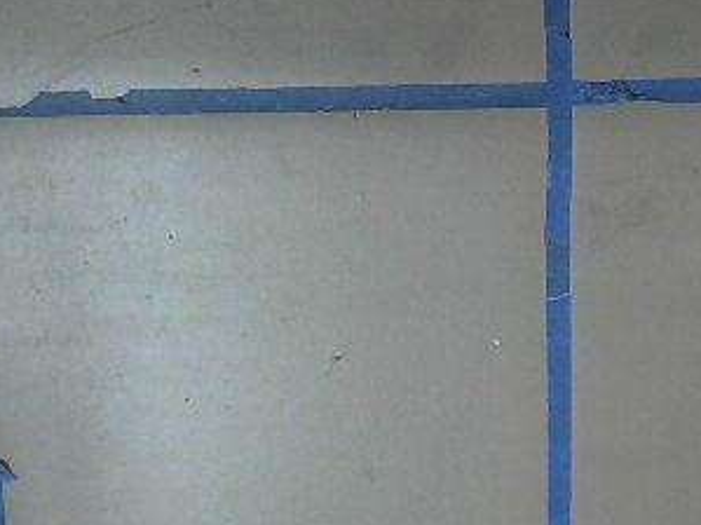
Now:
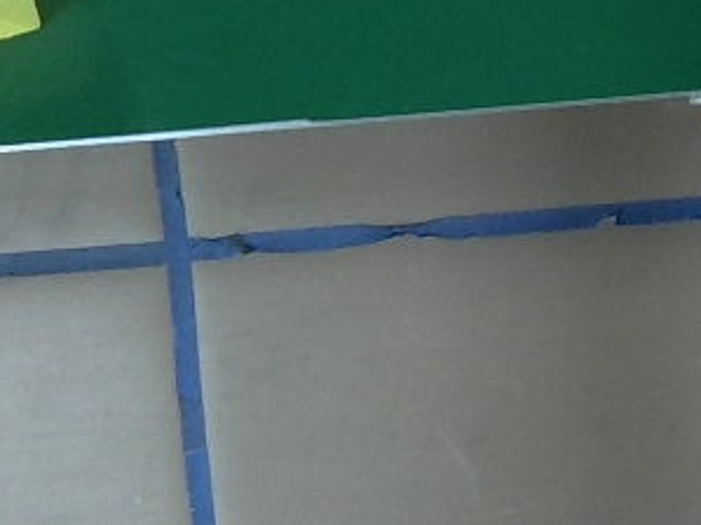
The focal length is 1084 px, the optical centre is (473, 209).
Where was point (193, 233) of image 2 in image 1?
[577, 76]
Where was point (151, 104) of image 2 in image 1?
out of view
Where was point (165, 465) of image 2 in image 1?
[525, 310]
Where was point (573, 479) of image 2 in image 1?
out of view
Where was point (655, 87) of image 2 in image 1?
out of view
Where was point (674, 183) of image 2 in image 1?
out of view
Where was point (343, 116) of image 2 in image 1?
out of view
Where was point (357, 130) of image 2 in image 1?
out of view
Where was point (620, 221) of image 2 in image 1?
out of view
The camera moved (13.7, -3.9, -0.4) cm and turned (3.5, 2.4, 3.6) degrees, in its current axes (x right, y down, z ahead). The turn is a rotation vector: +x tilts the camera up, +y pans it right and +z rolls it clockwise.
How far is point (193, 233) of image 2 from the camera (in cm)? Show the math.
Match in image 1: (577, 76)
Lens distortion: small
Without the rotation = (577, 76) rotated by (-3.5, -2.4, -3.6) degrees = (524, 138)
Disparity in x = 524 - 193 = 331 px
Pixels from centre = 524 - 473 = 51 px
Depth = (focal length * move right - pixels from centre * move ahead) / disparity = (1084 * 13.7 - 51 * (-0.4)) / 331 = (14850.8 - (-20.4)) / 331 = 14871.2 / 331 = 44.9 cm
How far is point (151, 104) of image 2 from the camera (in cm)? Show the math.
Match in image 1: out of view, so can't triangulate
Estimated depth ~ 37.2 cm
